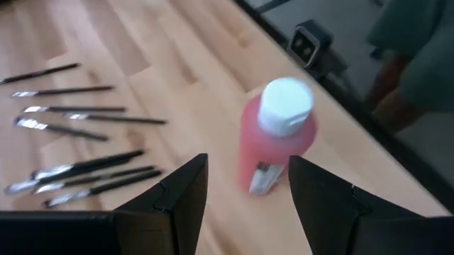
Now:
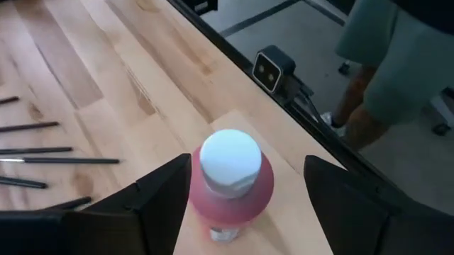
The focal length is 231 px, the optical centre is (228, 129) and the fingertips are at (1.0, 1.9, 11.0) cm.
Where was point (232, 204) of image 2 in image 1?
[280, 142]
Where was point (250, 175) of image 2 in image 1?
[302, 113]
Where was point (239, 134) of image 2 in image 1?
[293, 84]
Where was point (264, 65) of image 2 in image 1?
[303, 38]
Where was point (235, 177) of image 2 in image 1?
[290, 114]
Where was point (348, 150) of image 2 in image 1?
[379, 125]
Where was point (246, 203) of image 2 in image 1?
[292, 143]
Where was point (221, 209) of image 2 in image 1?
[272, 145]
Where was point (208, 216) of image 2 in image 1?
[260, 153]
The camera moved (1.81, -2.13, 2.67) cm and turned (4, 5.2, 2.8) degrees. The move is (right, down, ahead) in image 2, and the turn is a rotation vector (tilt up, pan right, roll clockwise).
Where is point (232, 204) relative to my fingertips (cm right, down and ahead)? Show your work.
Same point in image 1: (280, 142)
Lens distortion: small
Corrected for the turn = (280, 142) rotated by (-4, -5.2, -2.8) degrees = (260, 156)
Disparity in y = 156 − 204 = -48 px
Pixels from centre = 156 − 129 = 27 px
Depth = (focal length × move down − pixels from centre × move ahead) ÷ disparity = (231 × (-2.13) − 27 × 2.67) ÷ (-48) = (-492.03 − 72.09) ÷ (-48) = -564.12 ÷ (-48) = 11.8 cm
Right of the camera = (x − centre x) × depth ÷ focal length = (232 − 228) × 11.8 ÷ 231 = 0.2 cm
Down from the camera = (y − centre y) × depth ÷ focal length = (204 − 129) × 11.8 ÷ 231 = 3.8 cm
Offset = (right, down, depth) − fingertips = (0.2, 3.8, 11.8) − (1.0, 1.9, 11.0) = (-0.8, 1.9, 0.8) cm
If I closed now, would that point be between the fingertips? no
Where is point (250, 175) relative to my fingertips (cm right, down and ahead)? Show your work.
Same point in image 1: (302, 113)
Lens distortion: small
Corrected for the turn = (302, 113) rotated by (-4, -5.2, -2.8) degrees = (279, 126)
Disparity in y = 126 − 175 = -49 px
Pixels from centre = 126 − 129 = -3 px
Depth = (focal length × move down − pixels from centre × move ahead) ÷ disparity = (231 × (-2.13) − (-3) × 2.67) ÷ (-49) = (-492.03 − (-8.01)) ÷ (-49) = -484.02 ÷ (-49) = 9.9 cm
Right of the camera = (x − centre x) × depth ÷ focal length = (250 − 228) × 9.9 ÷ 231 = 0.9 cm
Down from the camera = (y − centre y) × depth ÷ focal length = (175 − 129) × 9.9 ÷ 231 = 2.0 cm
Offset = (right, down, depth) − fingertips = (0.9, 2.0, 9.9) − (1.0, 1.9, 11.0) = (-0.1, 0.1, -1.1) cm
If I closed now, would that point be between the fingertips? yes
